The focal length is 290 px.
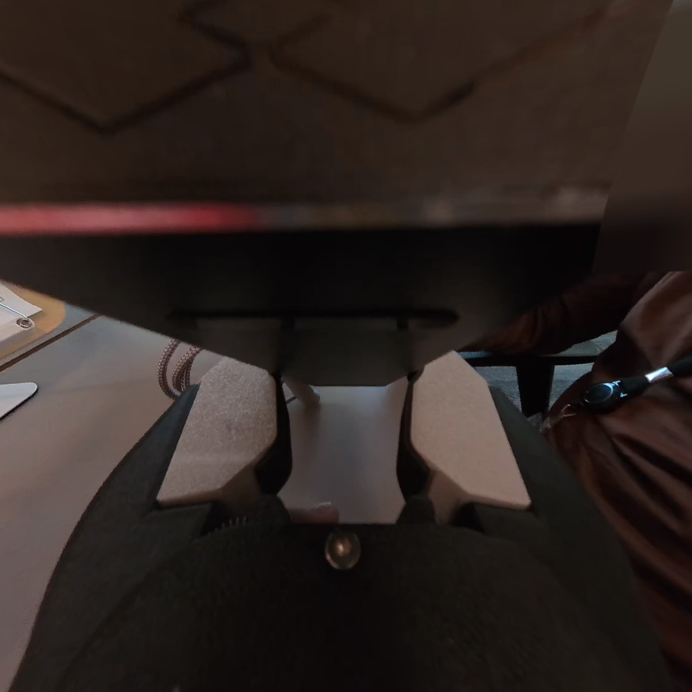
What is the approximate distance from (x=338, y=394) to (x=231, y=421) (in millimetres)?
217

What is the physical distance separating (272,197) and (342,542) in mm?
56

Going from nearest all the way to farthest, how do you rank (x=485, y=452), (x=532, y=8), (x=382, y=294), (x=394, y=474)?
1. (x=532, y=8)
2. (x=382, y=294)
3. (x=485, y=452)
4. (x=394, y=474)

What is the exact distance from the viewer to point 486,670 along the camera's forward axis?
0.125 ft

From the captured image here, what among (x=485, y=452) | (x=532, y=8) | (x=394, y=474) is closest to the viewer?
(x=532, y=8)

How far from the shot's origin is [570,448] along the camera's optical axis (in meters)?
0.255

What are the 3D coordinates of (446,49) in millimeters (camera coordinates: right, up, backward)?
(9, 27, -27)

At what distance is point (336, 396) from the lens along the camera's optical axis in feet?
0.954

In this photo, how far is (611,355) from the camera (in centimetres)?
30.7

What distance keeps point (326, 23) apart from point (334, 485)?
0.226m

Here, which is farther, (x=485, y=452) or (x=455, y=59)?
(x=485, y=452)

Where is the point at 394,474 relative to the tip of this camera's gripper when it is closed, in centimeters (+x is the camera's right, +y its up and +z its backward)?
(3.6, -10.9, -5.9)

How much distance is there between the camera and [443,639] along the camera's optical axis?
41 mm

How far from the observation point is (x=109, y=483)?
6.3cm

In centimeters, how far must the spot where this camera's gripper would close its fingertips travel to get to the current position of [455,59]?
12.6

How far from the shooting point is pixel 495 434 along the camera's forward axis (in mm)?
75

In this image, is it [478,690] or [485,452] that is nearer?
[478,690]

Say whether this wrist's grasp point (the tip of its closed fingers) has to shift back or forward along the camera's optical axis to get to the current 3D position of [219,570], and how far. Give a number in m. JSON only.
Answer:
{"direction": "back", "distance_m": 0.105}

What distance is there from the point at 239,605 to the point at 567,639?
0.154ft

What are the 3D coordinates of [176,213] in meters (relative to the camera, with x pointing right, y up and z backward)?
(-0.018, 0.014, -0.031)

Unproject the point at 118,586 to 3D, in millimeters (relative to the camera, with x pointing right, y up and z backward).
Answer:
(-38, -40, -49)

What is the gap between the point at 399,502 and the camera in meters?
0.194

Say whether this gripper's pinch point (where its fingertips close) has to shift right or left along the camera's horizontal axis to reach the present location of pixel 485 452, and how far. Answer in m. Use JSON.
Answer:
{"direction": "right", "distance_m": 0.034}

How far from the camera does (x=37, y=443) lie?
279mm

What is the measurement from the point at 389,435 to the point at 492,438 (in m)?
0.176
